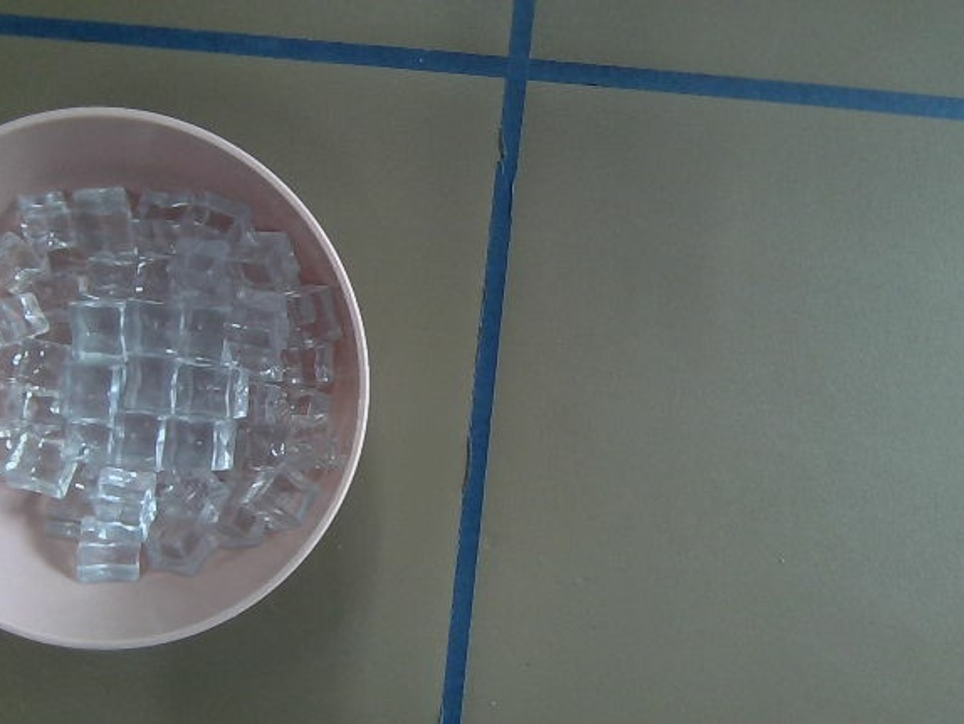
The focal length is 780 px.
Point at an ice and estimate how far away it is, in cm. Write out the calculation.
Position in the image: (14, 318)
Opposite edges: (2, 297), (19, 339)
Size in the image = sqrt((19 - 2)^2 + (339 - 297)^2) = 45 px
True size ≈ 1.9 cm
Distance = focal length * true size / size in the image = 780 * 1.9 / 45 = 32.9 cm
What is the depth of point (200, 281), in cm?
33.1
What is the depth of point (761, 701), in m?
0.39
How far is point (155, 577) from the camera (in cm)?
33.9
